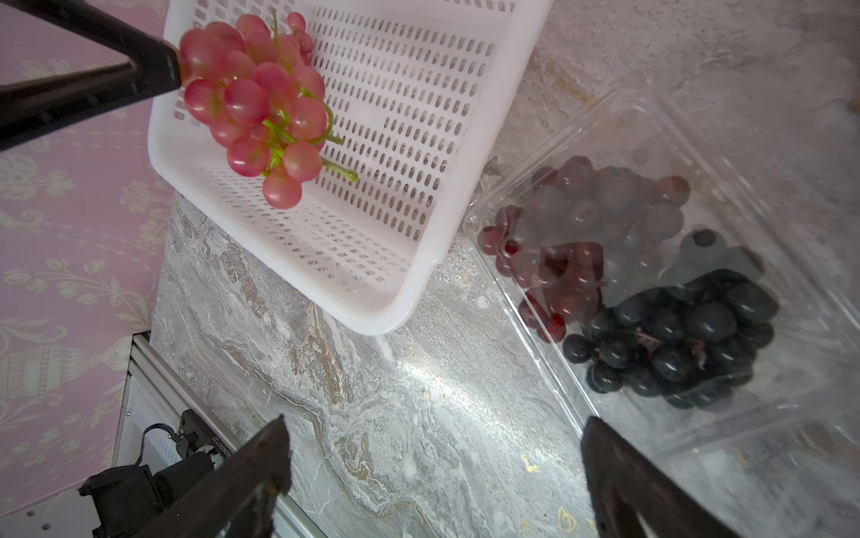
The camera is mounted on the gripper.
Question: What's the vertical misalignment between the gripper heading and the container at (x=610, y=208), seen in the wrist cam? In inches, please.
Answer: up: 1.6

Question: how far left right up down to get on the white basket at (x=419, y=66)
In inches, please.
Answer: left: 0.5 / up: 4.6

Question: How far to the side of the end effector does the container at (x=610, y=208) lie? In inches, please.
Answer: right: 3.8

Question: The white basket — depth? In inches, please. Number only.
Answer: 11.1

